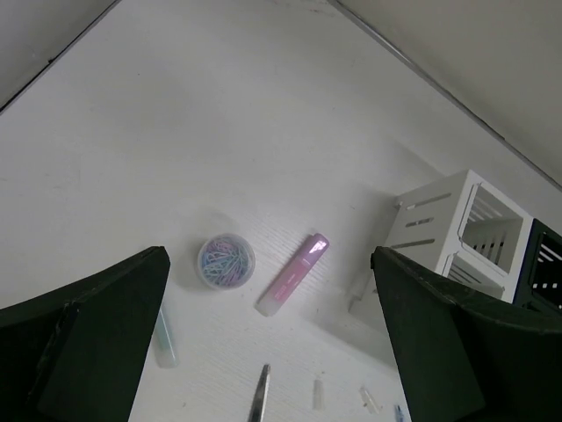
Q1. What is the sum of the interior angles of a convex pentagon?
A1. 540 degrees

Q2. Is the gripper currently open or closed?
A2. The gripper is open.

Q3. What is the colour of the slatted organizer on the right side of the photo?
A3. White

Q4. camera to pixel (205, 272) distance pls
(in inches) Reply in plain English.
A4. From where the picture was taken, pixel (205, 272) is about 13.8 inches away.

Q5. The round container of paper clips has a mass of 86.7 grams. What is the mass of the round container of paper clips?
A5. 86.7 grams

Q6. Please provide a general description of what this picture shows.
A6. The picture shows a pale work surface viewed between two dark gripper fingers, with a round container of paper clips, a pink pen-like object, several other small items and slatted holders on the right.

Q7. Depth estimate for the tub seen at (226, 261), please. (in inches) Reply in plain English.
A7. Measured from the camera, the tub seen at (226, 261) is 14.2 inches away.

